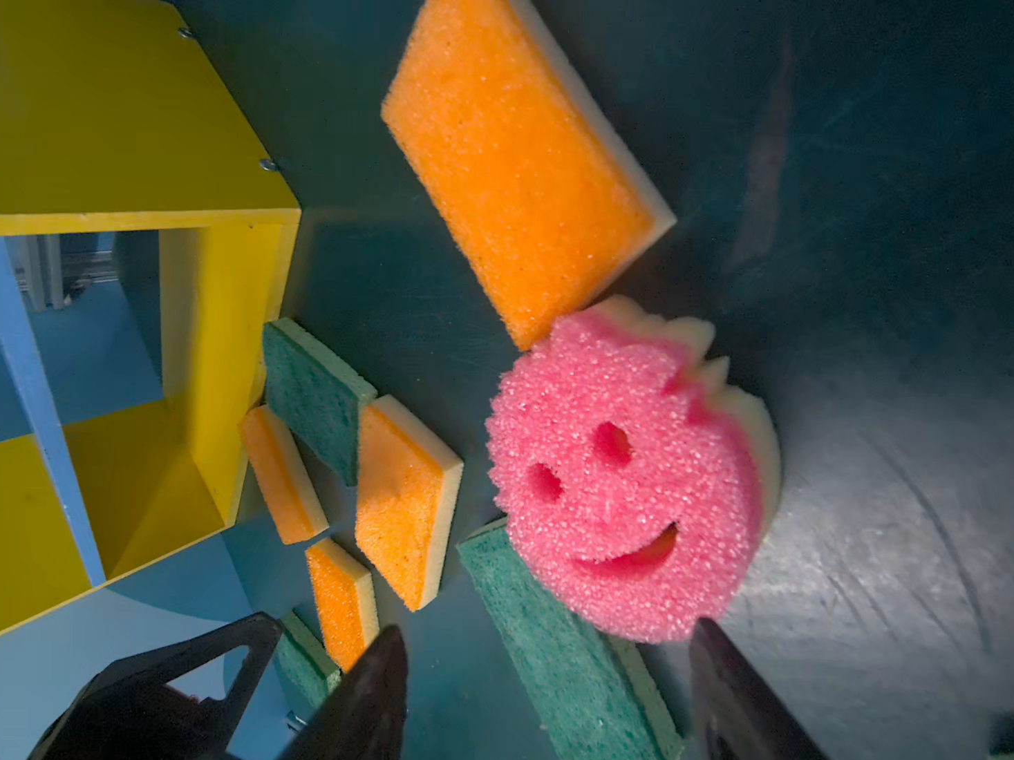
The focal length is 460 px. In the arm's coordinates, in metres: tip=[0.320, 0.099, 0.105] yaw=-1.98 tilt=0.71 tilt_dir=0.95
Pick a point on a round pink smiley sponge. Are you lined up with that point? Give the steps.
Round pink smiley sponge: at (633, 450)
Spot straight below the gripper: (663, 507)
Offset right in the picture: about -0.011 m
Offset up in the picture: about 0.014 m
Picture right, in the arm's axes = (cos(yaw), sin(yaw)) = (cos(-1.98), sin(-1.98)) = (-0.398, -0.917)
Picture up, in the arm's axes = (-sin(yaw), cos(yaw)) = (0.917, -0.398)
Move = offset right * picture right + offset up * picture up = -0.011 * (-0.398, -0.917) + 0.014 * (0.917, -0.398) = (0.017, 0.005) m
Goal = tip + move = (0.320, 0.099) + (0.017, 0.005) = (0.337, 0.104) m
Length of the move = sqrt(0.017^2 + 0.005^2) = 0.018 m
Lined up (within 0.02 m)? 0.018 < 0.02, so yes
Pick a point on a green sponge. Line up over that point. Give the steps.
Green sponge: at (592, 689)
Spot straight below the gripper: (663, 507)
Offset right in the picture: about -0.032 m
Offset up in the picture: about -0.112 m
Picture right, in the arm's axes = (cos(yaw), sin(yaw)) = (cos(-1.98), sin(-1.98)) = (-0.398, -0.917)
Picture up, in the arm's axes = (-sin(yaw), cos(yaw)) = (0.917, -0.398)
Move = offset right * picture right + offset up * picture up = -0.032 * (-0.398, -0.917) + (-0.112) * (0.917, -0.398) = (-0.090, 0.074) m
Goal = tip + move = (0.320, 0.099) + (-0.090, 0.074) = (0.230, 0.173) m
Length of the move = sqrt((-0.090)^2 + 0.074^2) = 0.117 m
Already lined up (within 0.02 m)? 0.117 >= 0.02, so no
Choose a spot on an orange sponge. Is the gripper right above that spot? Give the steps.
Orange sponge: at (343, 582)
Spot straight below the gripper: (663, 507)
Offset right in the picture: about -0.267 m
Offset up in the picture: about -0.189 m
Picture right, in the arm's axes = (cos(yaw), sin(yaw)) = (cos(-1.98), sin(-1.98)) = (-0.398, -0.917)
Picture up, in the arm's axes = (-sin(yaw), cos(yaw)) = (0.917, -0.398)
Move = offset right * picture right + offset up * picture up = -0.267 * (-0.398, -0.917) + (-0.189) * (0.917, -0.398) = (-0.067, 0.320) m
Goal = tip + move = (0.320, 0.099) + (-0.067, 0.320) = (0.253, 0.419) m
Length of the move = sqrt((-0.067)^2 + 0.320^2) = 0.327 m
Lined up (within 0.02 m)? 0.327 >= 0.02, so no
